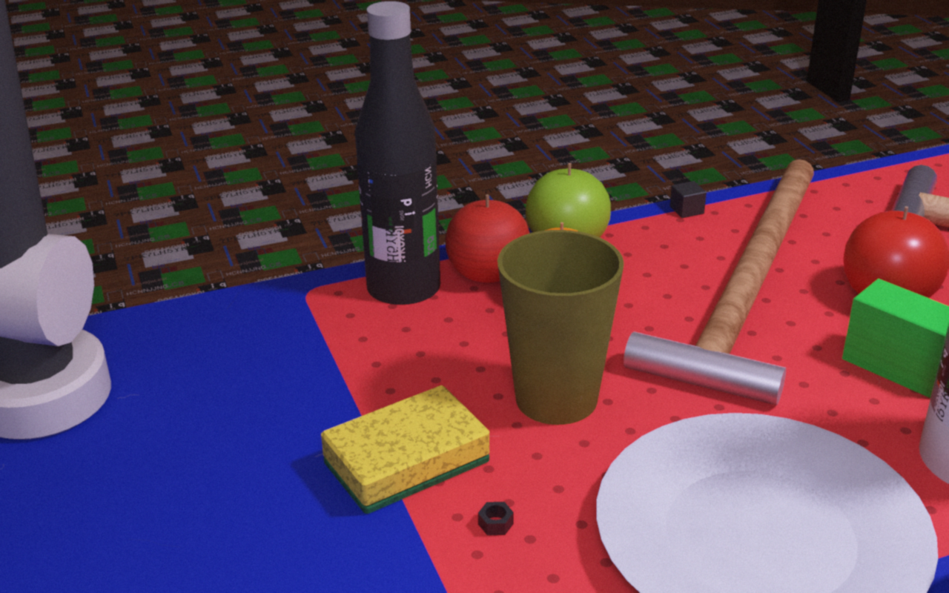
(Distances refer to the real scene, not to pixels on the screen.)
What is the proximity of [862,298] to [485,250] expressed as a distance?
28.2cm

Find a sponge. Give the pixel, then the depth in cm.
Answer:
(405, 448), 76.4 cm

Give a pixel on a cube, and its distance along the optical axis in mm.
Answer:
(688,199), 1050 mm

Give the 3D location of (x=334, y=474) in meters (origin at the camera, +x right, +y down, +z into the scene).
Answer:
(-0.090, 0.115, 0.780)

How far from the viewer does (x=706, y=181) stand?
2.40m

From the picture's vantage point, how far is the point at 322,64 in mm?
2927

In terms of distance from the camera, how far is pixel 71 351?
2.742 feet

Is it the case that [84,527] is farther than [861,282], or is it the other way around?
[861,282]

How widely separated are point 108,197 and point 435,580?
184.5 cm

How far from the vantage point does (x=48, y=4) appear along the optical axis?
130.61 inches

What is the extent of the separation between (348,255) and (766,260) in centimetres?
130.5

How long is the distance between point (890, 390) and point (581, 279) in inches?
9.24

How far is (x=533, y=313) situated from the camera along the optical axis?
76.7cm

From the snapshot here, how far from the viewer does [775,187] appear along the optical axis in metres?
1.10

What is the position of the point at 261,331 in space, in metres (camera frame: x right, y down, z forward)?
(-0.163, 0.027, 0.923)

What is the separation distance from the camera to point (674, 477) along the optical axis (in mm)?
766

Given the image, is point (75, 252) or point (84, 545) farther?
point (75, 252)

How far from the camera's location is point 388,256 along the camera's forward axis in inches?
36.51
